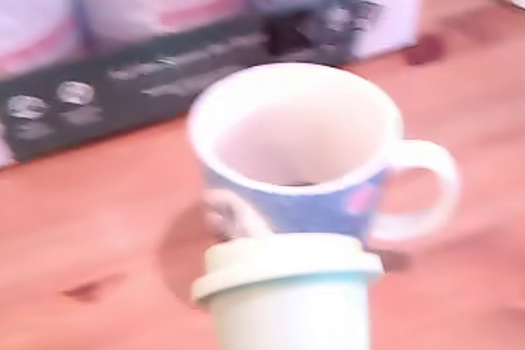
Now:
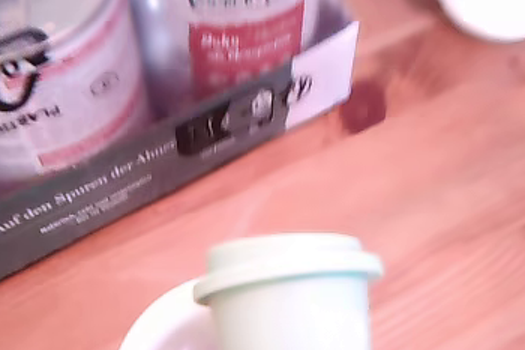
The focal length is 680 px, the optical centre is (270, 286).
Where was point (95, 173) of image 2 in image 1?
[199, 45]
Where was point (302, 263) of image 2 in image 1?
moved
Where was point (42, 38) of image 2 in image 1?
out of view
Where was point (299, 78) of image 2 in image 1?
[371, 5]
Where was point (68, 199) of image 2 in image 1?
[175, 64]
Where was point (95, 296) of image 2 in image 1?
[184, 152]
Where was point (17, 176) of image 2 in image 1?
[139, 34]
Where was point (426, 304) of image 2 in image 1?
[467, 177]
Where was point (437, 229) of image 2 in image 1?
[482, 129]
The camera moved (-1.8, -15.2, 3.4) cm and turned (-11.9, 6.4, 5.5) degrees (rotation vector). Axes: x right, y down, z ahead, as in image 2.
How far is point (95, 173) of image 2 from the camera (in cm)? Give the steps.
In image 1: (199, 45)
Lens distortion: small
Without the rotation = (199, 45) rotated by (11.9, -6.4, -5.5) degrees = (76, -123)
Shift in y = -123 - 173 = -296 px
Pixels from centre = -123 - 286 = -409 px
Depth = (focal length * move down - pixels from centre * move ahead) / shift = (680 * (-15.2) - (-409) * 3.4) / (-296) = (-10336 - (-1390.6)) / (-296) = -8945.4 / (-296) = 30.2 cm
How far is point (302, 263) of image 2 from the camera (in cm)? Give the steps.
In image 1: it moved, so can't triangulate
Depth by eye ~ 10.9 cm
